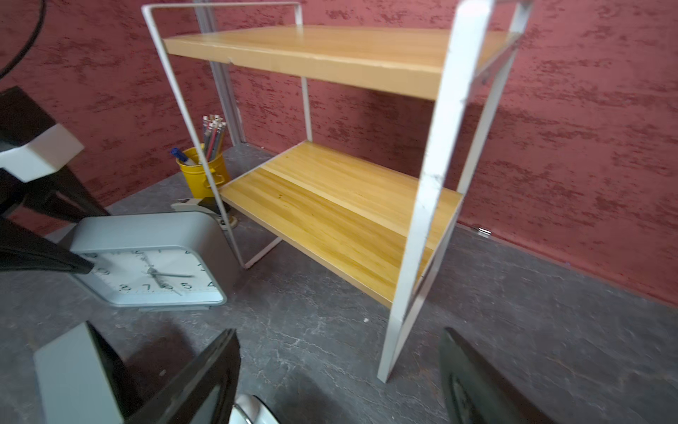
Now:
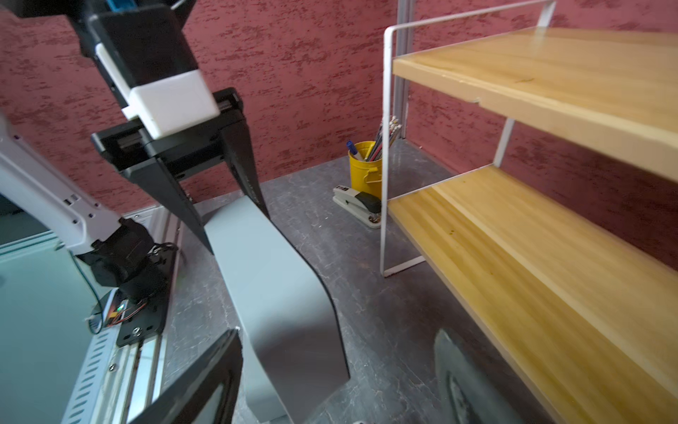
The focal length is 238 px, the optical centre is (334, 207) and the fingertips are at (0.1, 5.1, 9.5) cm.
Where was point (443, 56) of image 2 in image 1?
[210, 36]
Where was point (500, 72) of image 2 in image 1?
[249, 41]
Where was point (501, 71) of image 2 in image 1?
[250, 41]
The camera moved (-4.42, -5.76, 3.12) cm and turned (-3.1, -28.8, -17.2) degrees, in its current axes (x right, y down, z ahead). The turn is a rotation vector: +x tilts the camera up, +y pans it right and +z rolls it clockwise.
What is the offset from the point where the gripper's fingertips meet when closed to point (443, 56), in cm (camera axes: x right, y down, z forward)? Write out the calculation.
In image 1: (210, 36)
Lens distortion: small
Corrected for the turn = (210, 36) rotated by (3.1, 28.8, 17.2) degrees = (390, 18)
Disparity in x = 390 - 443 = -53 px
Pixels from centre = 390 - 334 = 56 px
Depth = (focal length × move right - pixels from centre × move ahead) / disparity = (238 × (-4.42) - 56 × 3.12) / (-53) = (-1051.96 - 174.72) / (-53) = -1226.68 / (-53) = 23.1 cm
Right of the camera ≈ 10.5 cm
Down from the camera ≈ -13.7 cm
Offset = (right, down, depth) - fingertips = (10.5, -13.7, 23.1) - (0.1, 5.1, 9.5) = (10.4, -18.8, 13.6) cm
Would the fingertips close on that exact spot? no
